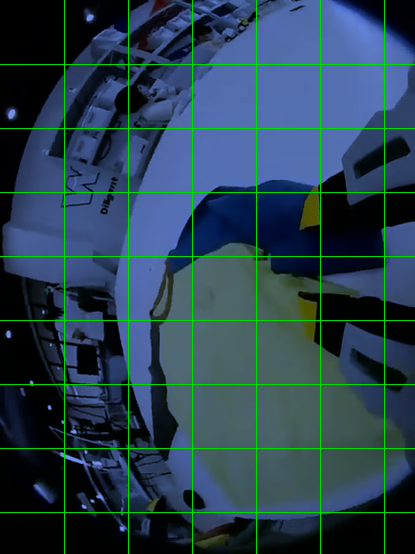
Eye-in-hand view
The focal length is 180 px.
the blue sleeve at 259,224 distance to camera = 15.4 centimeters
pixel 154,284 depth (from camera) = 39.2 centimeters
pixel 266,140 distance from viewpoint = 18.0 centimeters
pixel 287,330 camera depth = 13.4 centimeters
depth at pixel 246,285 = 16.9 centimeters
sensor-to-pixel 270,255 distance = 15.2 centimeters
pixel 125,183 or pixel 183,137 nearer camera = pixel 183,137
